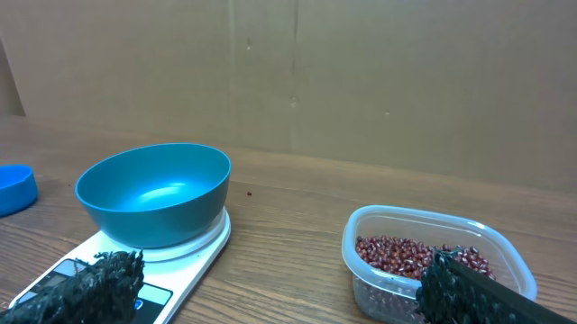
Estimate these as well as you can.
Lateral shift needed to align the end effector with the white scale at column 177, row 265? Answer in mm. Positive means right. -118
Is the tool tip left of the blue bowl at column 151, row 192? no
Ignoring left-right and up-down, how far ahead of the fingers along the gripper's axis is the white scale? Answer in mm. 164
Forward gap along the approach axis between gripper tips and the blue bowl at column 151, row 192? Answer in mm. 271
